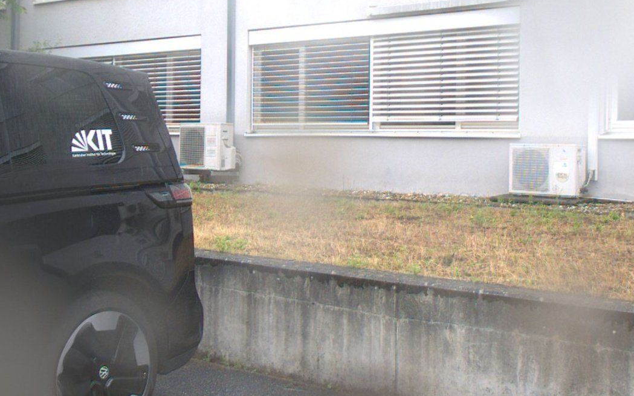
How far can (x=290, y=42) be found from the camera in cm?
1341

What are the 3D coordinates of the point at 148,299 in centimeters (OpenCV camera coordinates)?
(-88, 50, 506)

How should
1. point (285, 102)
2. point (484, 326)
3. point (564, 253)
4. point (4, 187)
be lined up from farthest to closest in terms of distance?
point (285, 102) > point (564, 253) > point (484, 326) > point (4, 187)

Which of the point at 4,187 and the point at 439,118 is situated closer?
the point at 4,187

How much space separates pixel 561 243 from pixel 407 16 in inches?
207

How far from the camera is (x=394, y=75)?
12.7 metres

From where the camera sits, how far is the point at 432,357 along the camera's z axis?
18.0 ft

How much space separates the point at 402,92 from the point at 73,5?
22.4 ft

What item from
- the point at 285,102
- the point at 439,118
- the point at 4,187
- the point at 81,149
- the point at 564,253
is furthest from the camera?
the point at 285,102

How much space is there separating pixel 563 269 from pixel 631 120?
512cm

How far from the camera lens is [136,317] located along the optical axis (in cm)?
491

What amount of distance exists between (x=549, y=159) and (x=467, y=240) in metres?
3.44

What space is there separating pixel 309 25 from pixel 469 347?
835 cm

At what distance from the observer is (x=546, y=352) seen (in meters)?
5.08

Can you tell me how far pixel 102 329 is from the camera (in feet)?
15.1

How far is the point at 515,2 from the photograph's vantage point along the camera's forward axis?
11.1 meters

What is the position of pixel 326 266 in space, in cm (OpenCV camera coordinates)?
(6, 41, 611)

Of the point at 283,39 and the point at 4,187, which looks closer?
the point at 4,187

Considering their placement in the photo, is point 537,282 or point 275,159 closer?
point 537,282

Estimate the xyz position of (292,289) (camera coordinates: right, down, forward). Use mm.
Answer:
(-157, 545, 6152)

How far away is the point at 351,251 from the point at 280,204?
445 centimetres

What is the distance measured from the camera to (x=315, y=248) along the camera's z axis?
7.02 m

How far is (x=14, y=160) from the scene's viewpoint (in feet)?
14.0
